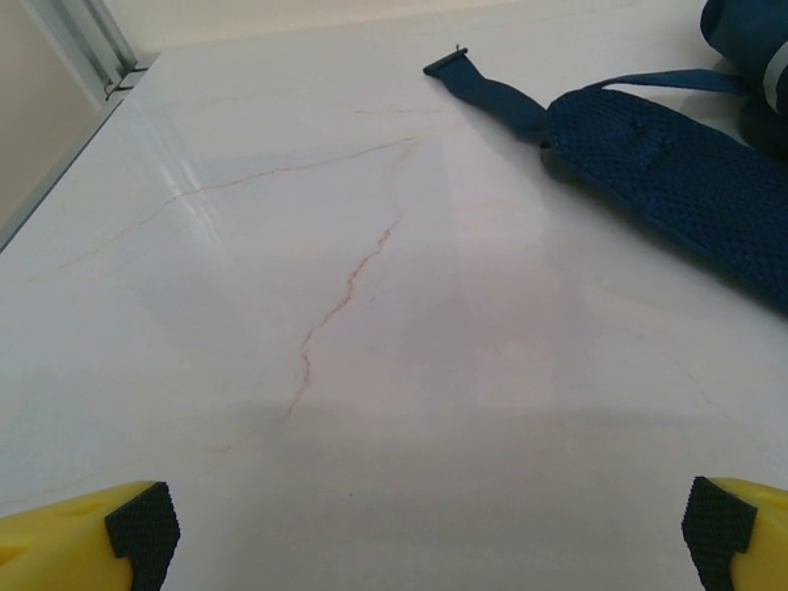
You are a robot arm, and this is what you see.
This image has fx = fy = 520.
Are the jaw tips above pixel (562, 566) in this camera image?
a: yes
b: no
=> a
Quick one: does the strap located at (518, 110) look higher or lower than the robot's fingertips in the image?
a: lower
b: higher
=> b
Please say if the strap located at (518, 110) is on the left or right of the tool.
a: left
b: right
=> b
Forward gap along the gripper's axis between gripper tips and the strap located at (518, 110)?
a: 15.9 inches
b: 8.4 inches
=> b
